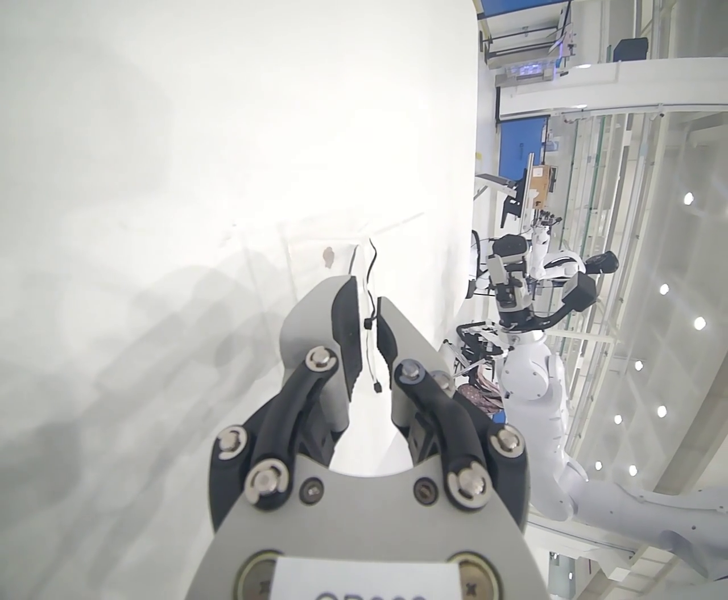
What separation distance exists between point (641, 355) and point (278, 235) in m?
6.826

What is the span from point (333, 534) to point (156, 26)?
0.150 m

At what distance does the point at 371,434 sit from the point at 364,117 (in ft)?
0.906

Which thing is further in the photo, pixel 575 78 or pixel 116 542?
pixel 575 78

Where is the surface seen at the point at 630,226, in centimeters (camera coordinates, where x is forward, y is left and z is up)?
(446.4, -452.3, 127.4)

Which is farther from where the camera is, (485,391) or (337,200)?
(485,391)

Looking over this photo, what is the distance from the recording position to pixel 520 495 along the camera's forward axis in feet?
0.198

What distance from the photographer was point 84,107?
0.220 ft

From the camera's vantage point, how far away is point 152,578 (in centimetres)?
9.4

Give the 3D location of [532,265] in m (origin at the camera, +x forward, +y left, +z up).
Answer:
(2.378, -1.430, 0.304)

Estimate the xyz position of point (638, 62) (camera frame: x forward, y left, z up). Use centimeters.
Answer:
(335.7, -389.5, 345.5)

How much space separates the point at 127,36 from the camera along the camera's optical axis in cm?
7.2

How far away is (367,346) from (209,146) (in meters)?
0.182

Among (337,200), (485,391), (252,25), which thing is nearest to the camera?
(252,25)

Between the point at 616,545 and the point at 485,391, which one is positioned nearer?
the point at 485,391

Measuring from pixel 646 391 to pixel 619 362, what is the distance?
652 mm

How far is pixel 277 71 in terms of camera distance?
0.123 meters

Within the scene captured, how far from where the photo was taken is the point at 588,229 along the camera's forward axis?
4920 millimetres

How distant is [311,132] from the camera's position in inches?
5.84

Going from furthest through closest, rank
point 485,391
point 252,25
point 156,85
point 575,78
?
1. point 575,78
2. point 485,391
3. point 252,25
4. point 156,85

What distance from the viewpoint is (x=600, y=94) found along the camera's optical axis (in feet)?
12.497

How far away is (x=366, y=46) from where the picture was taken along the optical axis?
0.183 metres

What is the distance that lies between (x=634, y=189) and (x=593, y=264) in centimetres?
353.6
